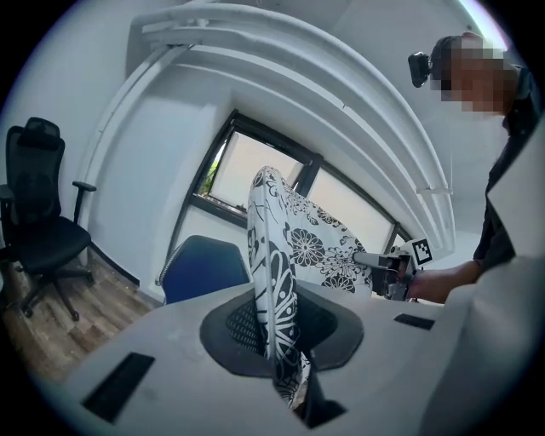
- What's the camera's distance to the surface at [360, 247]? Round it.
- 28 cm
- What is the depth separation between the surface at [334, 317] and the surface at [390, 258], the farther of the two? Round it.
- 17 cm
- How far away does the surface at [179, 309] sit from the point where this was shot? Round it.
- 5 cm
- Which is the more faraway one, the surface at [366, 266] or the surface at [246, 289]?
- the surface at [366, 266]
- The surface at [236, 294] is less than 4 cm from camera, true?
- no
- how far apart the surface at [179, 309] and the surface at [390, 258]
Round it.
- 37 cm
